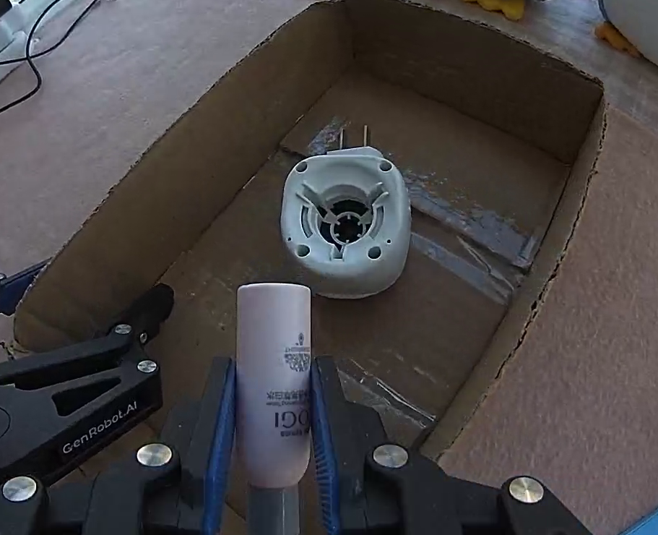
Camera-to-surface at (373, 56) range in inches?
Answer: 10.1in
farther from camera: the surface at (35, 197) than the surface at (214, 40)?
Answer: No
At what distance from the camera does the surface at (448, 211) appear in inches?
Answer: 8.7in
How far back from the lens is the surface at (438, 365) in inches?
Answer: 7.4in
How far from the camera would you say the surface at (274, 352) is in inches?
Answer: 4.2in
Quick one: depth of the surface at (230, 219) in inches?
Answer: 9.3in
How far apart, point to point, are the surface at (438, 365) and the surface at (274, 352) in inches?
Answer: 4.1in
